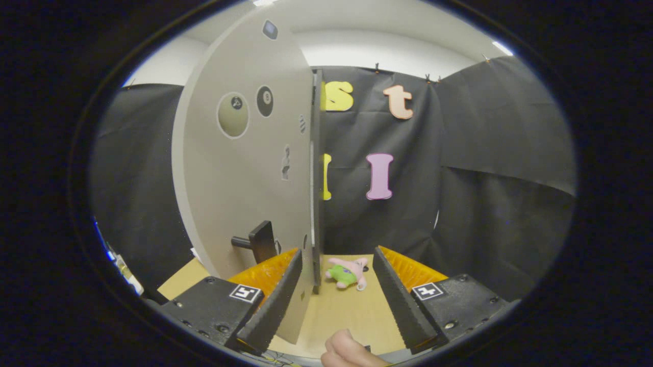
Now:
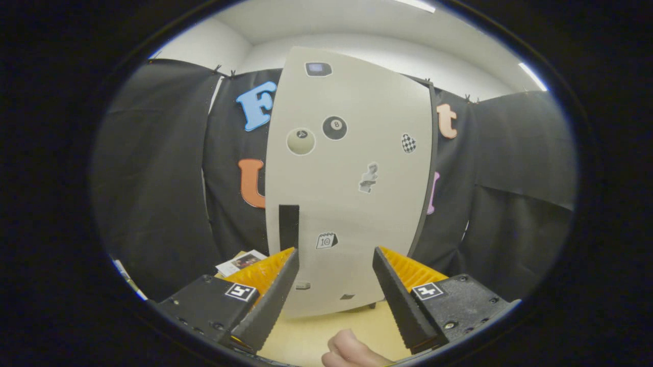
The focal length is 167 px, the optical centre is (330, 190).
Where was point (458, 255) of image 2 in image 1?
[432, 244]
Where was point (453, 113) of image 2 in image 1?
[407, 94]
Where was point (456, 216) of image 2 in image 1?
[423, 202]
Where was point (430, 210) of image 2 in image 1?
[385, 194]
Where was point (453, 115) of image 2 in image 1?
[407, 95]
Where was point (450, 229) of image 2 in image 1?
[417, 216]
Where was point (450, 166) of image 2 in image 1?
[407, 148]
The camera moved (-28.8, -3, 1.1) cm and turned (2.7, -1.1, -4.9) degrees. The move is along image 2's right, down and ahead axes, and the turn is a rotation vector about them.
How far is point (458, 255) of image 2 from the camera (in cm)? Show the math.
Match in image 1: (432, 244)
Lens distortion: too large to triangulate
Depth by eye: about 90.8 cm
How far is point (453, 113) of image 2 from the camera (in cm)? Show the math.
Match in image 1: (407, 94)
Lens distortion: too large to triangulate
Depth by eye: about 80.1 cm
